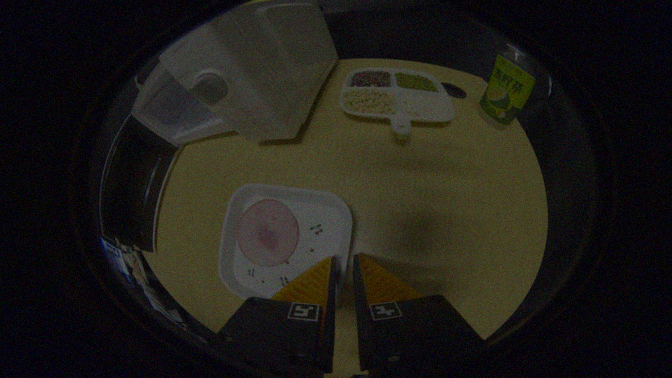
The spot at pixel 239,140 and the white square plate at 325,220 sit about twenty-two centimetres from each other.
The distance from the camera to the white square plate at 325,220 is sixteen centimetres.
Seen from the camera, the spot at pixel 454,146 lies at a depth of fifteen centimetres.
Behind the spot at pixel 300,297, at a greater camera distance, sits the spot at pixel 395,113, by nine centimetres.
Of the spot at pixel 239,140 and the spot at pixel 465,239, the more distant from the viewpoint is the spot at pixel 239,140.
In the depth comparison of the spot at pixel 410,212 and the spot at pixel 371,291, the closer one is the spot at pixel 371,291.
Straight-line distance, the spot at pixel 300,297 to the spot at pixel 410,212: twelve centimetres.
